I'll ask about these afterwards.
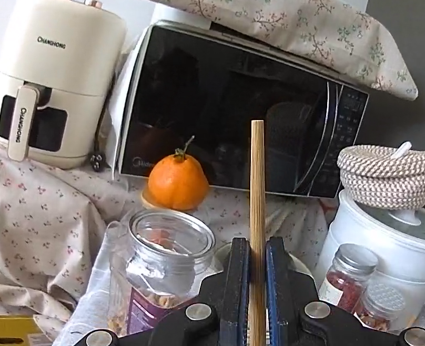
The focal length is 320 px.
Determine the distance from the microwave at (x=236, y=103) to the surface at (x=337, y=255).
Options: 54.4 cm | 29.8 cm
29.8 cm

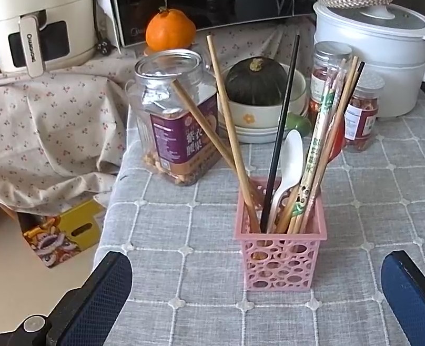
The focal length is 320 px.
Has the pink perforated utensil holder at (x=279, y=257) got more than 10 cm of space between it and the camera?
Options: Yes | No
Yes

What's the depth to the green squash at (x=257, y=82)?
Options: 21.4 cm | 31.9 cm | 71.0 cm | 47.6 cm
47.6 cm

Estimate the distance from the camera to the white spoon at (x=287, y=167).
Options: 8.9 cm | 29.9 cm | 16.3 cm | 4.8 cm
29.9 cm

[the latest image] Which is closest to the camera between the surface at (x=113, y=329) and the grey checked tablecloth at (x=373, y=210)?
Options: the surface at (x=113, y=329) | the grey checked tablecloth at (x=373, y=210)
the surface at (x=113, y=329)

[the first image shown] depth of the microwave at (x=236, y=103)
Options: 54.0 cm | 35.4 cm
54.0 cm

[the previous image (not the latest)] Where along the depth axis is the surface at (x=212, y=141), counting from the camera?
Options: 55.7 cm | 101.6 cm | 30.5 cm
55.7 cm

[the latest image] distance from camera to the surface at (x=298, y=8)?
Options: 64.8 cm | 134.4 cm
64.8 cm

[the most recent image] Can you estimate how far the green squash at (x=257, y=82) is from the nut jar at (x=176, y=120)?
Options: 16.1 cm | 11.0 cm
16.1 cm

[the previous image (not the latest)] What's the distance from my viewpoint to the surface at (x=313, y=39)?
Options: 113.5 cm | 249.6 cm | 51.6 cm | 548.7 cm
51.6 cm

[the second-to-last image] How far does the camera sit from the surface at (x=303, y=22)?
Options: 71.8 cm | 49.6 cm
49.6 cm

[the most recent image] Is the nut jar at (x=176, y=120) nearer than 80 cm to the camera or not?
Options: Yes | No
Yes

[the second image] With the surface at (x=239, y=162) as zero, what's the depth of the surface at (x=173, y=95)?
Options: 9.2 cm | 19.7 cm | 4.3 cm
9.2 cm

